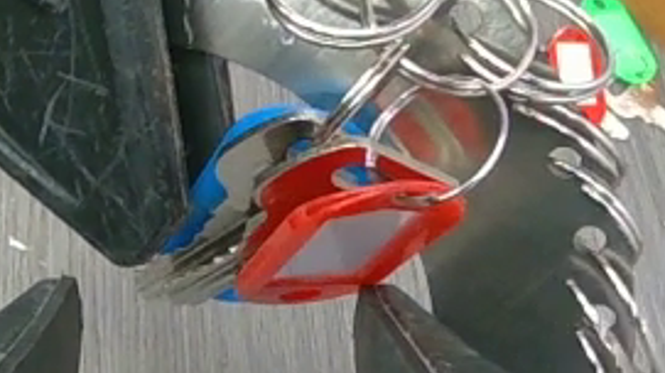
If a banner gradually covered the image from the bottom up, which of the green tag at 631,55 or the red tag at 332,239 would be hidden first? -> the red tag
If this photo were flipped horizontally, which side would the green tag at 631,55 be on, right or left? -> left
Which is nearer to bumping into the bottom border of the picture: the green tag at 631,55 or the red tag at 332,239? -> the red tag
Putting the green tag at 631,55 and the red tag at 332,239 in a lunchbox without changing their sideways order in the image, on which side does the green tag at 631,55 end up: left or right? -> right
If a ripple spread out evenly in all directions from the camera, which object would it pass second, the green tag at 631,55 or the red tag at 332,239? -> the green tag
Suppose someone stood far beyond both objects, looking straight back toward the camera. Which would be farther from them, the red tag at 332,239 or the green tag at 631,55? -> the red tag
